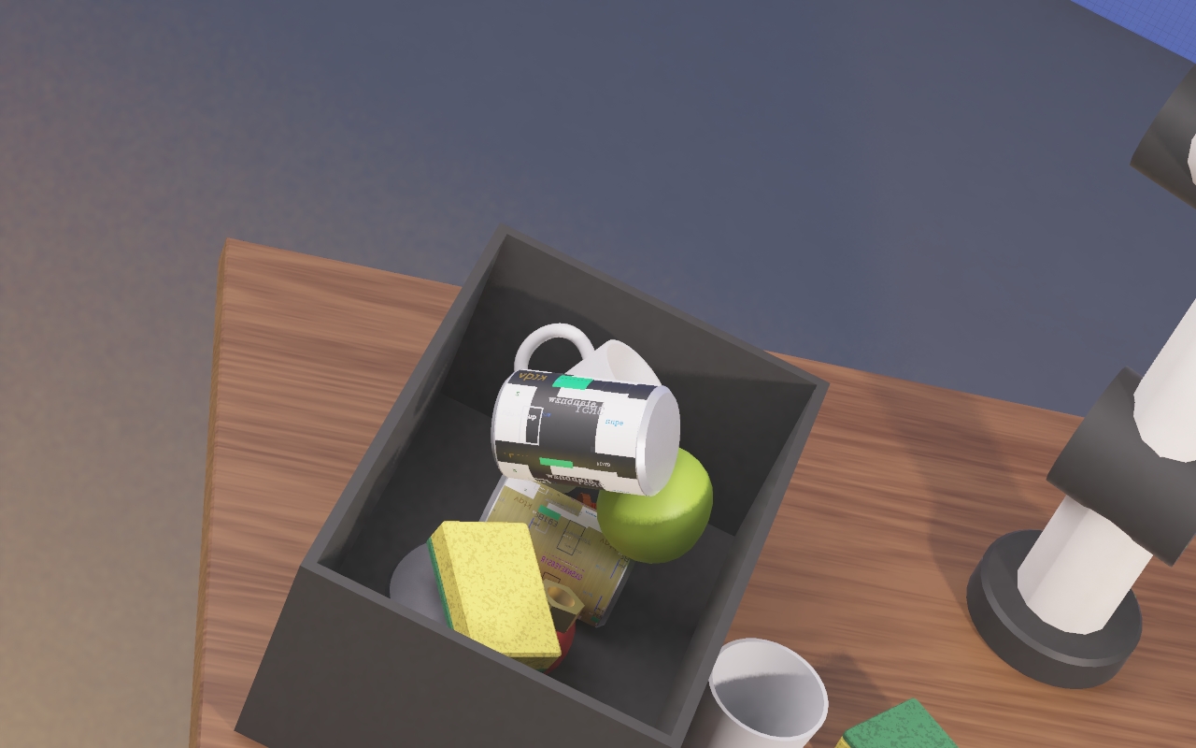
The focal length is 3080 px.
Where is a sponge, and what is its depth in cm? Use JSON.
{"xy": [494, 589], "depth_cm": 201.0}
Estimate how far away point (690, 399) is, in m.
2.21
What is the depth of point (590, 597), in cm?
212.8
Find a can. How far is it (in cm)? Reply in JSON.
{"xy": [586, 432], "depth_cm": 202.1}
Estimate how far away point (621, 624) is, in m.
2.18
